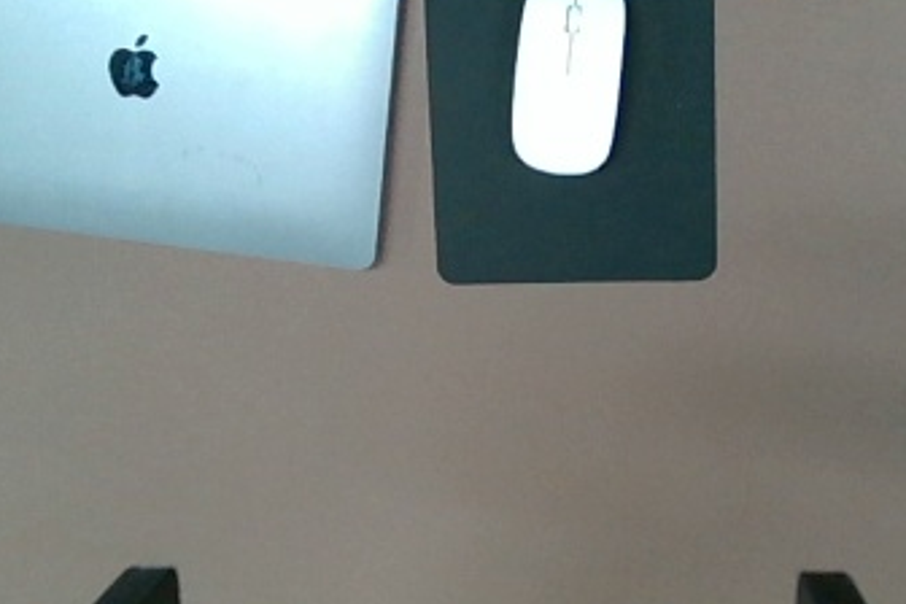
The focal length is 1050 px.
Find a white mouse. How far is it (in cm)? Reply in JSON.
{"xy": [578, 14], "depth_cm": 58.1}
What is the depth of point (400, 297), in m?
0.63
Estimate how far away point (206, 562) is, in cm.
66.2
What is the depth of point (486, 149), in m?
0.61
